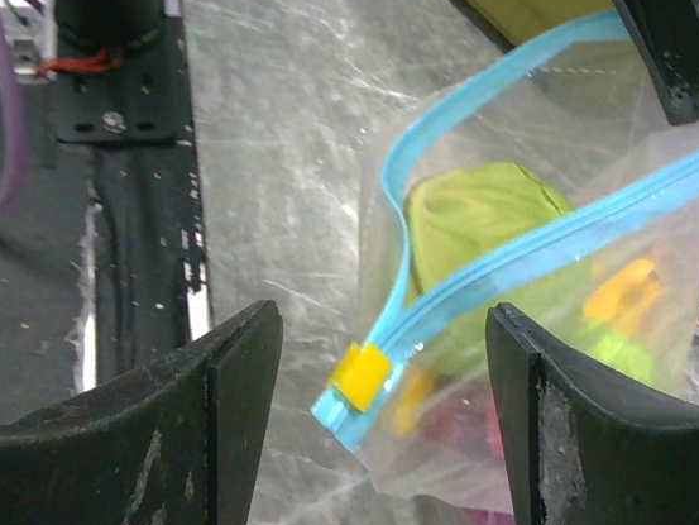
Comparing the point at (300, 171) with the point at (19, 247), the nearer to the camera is the point at (19, 247).
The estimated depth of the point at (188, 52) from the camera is 40.4 cm.
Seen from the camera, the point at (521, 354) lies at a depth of 10.0 cm.
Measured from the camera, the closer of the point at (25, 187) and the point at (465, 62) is the point at (25, 187).
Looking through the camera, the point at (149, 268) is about 33.2 cm away.
